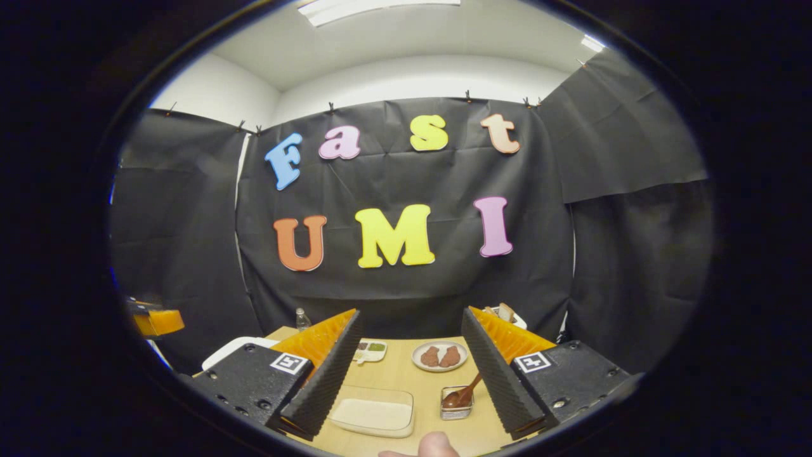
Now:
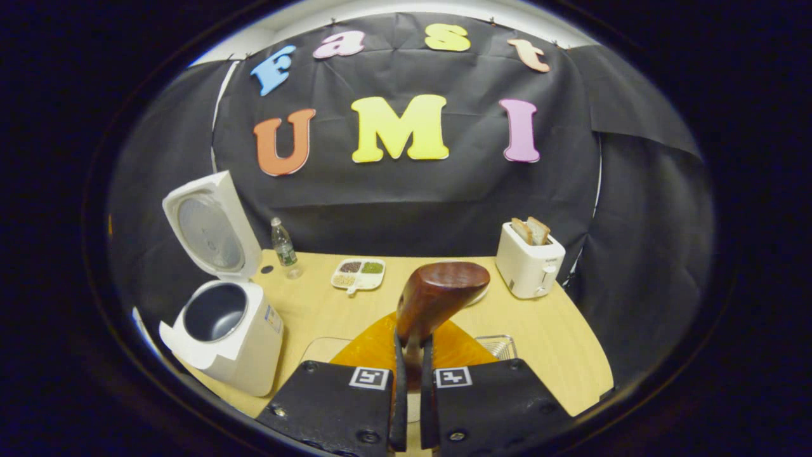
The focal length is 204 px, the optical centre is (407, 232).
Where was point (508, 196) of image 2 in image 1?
[488, 284]
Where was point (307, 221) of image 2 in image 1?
[323, 308]
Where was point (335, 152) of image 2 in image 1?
[344, 257]
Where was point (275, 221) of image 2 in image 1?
[299, 311]
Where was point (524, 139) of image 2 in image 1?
[497, 235]
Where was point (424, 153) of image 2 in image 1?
[415, 259]
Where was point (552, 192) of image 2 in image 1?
[529, 272]
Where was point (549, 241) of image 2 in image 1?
[515, 319]
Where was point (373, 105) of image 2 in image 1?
[373, 216]
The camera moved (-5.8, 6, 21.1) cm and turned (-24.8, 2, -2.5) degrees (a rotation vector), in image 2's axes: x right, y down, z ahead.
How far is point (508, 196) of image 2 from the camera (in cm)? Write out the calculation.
Match in image 1: (488, 284)
Lens distortion: too large to triangulate
Depth by eye ≈ 74.1 cm
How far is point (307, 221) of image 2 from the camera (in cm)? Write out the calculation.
Match in image 1: (323, 308)
Lens distortion: too large to triangulate
Depth by eye ≈ 78.3 cm
